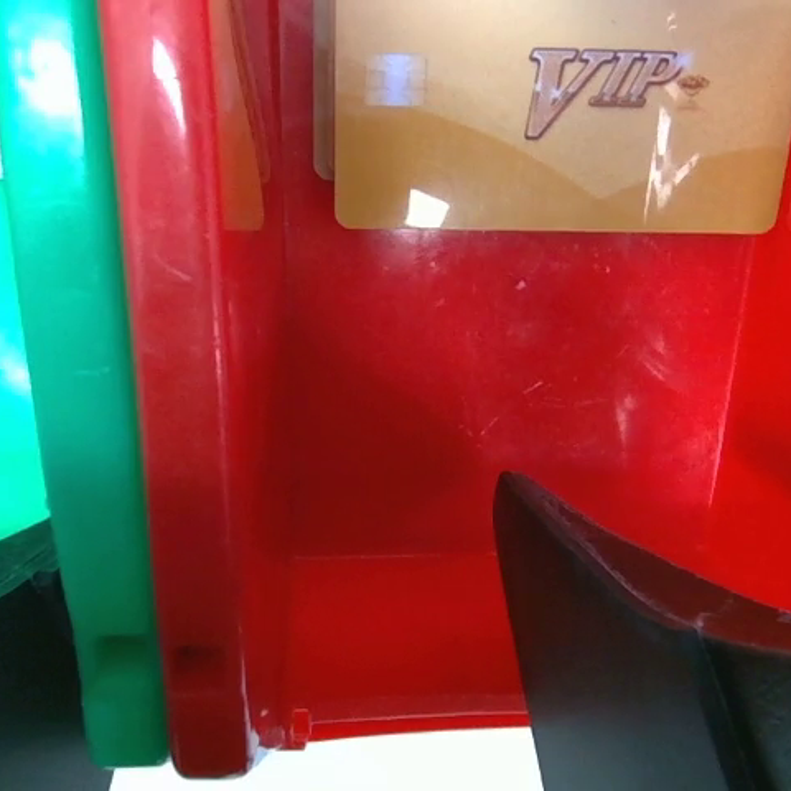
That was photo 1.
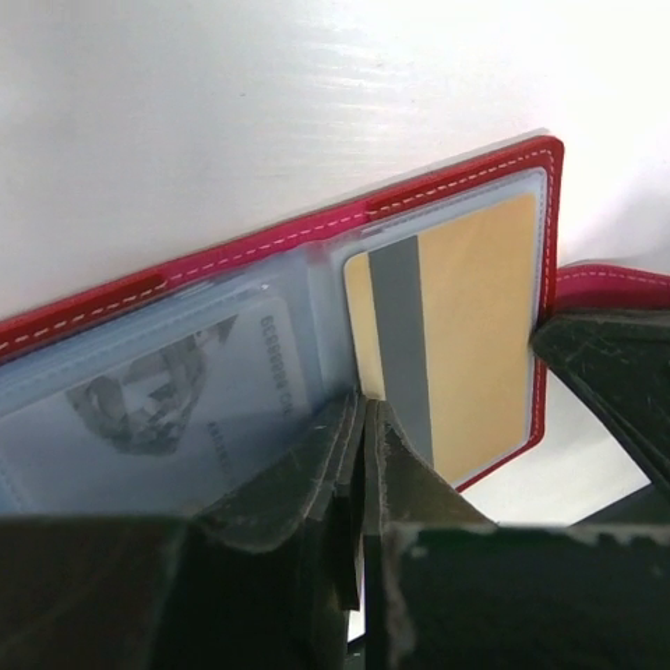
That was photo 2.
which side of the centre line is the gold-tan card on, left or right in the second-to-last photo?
Right
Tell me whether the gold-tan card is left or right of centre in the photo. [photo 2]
Right
